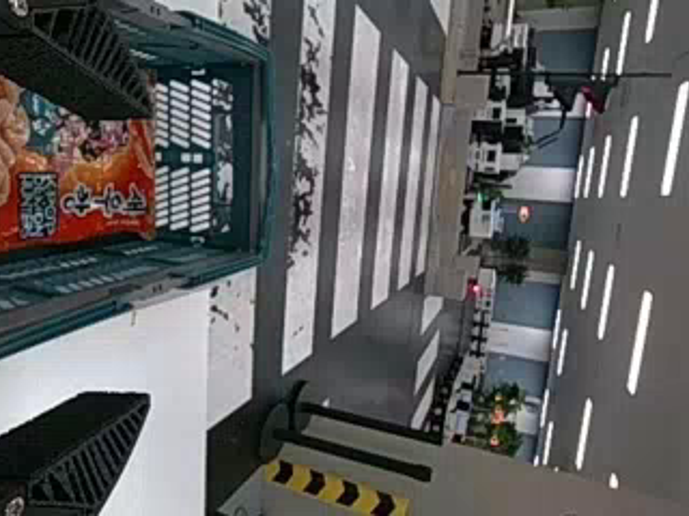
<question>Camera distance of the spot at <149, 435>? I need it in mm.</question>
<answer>565</answer>
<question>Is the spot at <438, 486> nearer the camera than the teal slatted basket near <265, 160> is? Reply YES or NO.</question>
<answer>NO</answer>
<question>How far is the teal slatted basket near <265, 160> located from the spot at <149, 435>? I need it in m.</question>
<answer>0.373</answer>
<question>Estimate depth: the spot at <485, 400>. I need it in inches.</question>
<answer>403.7</answer>
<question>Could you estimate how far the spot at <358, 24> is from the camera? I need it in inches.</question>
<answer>119.9</answer>
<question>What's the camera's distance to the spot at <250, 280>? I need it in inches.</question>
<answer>86.9</answer>
